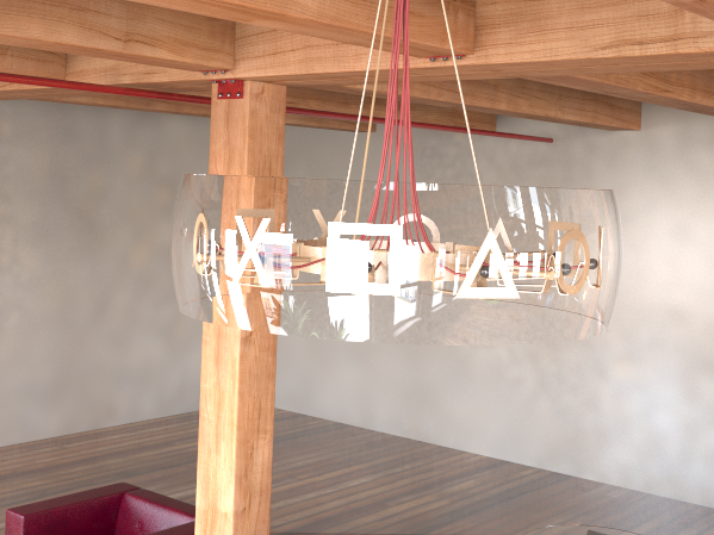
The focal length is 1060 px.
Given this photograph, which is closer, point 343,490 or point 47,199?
point 343,490

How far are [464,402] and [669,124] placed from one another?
11.0ft

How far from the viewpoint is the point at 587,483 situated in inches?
377

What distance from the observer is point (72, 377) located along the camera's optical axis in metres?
10.4

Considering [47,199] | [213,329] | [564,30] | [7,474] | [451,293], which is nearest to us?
[451,293]

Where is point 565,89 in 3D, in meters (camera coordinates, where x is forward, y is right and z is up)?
(8.13, 1.61, 1.37)

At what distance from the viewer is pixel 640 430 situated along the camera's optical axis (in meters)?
9.37

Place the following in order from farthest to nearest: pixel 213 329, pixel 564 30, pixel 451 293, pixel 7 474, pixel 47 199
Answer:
1. pixel 47 199
2. pixel 7 474
3. pixel 213 329
4. pixel 564 30
5. pixel 451 293

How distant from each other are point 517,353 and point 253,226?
28.6 feet

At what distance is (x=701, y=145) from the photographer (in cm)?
891

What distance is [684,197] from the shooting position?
902cm

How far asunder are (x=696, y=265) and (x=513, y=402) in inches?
87.5

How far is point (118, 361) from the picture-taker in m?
10.9

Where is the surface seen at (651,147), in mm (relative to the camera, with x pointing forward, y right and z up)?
(9181, 2551, 1047)

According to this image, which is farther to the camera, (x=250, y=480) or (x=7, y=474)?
(x=7, y=474)

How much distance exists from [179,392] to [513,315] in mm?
10283

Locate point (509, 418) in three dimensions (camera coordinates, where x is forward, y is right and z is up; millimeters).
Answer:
(10192, 1439, -1420)

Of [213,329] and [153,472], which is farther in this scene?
[153,472]

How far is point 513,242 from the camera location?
157 centimetres

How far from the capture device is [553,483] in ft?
31.3

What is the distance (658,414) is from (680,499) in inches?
28.3

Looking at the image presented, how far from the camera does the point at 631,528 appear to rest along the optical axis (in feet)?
27.5

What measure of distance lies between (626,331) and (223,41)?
5.38m
